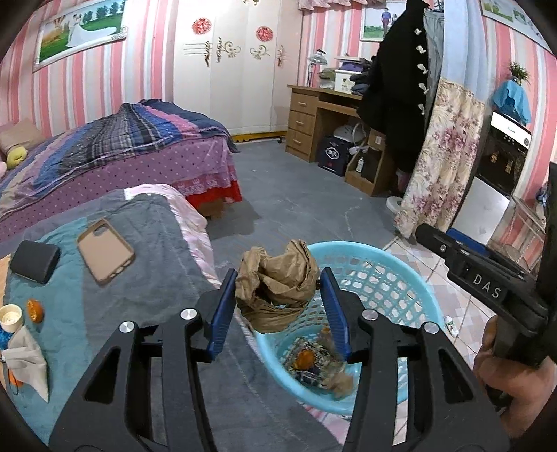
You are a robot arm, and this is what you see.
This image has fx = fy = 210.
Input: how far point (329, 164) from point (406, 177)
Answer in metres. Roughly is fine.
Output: 0.7
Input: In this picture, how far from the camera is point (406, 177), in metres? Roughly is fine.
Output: 1.5
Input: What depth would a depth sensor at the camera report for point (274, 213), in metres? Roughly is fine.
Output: 1.3
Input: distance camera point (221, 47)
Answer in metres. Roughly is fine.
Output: 1.6
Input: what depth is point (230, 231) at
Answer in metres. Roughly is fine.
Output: 1.1
